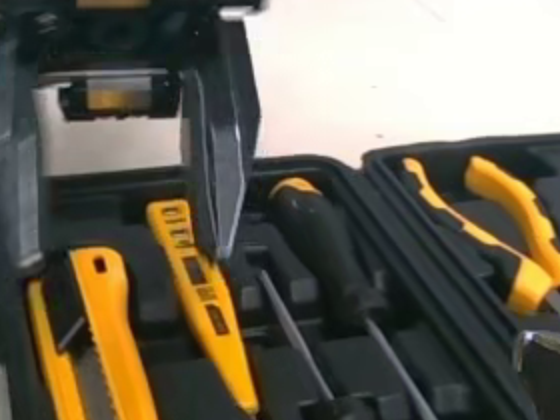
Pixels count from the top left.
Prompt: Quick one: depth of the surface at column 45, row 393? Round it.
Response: The camera is 23 centimeters from the surface at column 45, row 393.

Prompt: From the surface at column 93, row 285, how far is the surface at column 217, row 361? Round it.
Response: Just about 5 centimeters.

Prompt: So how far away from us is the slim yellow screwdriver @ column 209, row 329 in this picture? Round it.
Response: Estimated at 25 centimeters.

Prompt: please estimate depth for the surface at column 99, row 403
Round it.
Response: Looks like 22 centimeters.

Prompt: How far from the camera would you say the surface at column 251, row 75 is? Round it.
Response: It's 23 centimeters away.

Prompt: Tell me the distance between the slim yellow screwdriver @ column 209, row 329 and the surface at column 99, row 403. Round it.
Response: It comes to 4 centimeters.

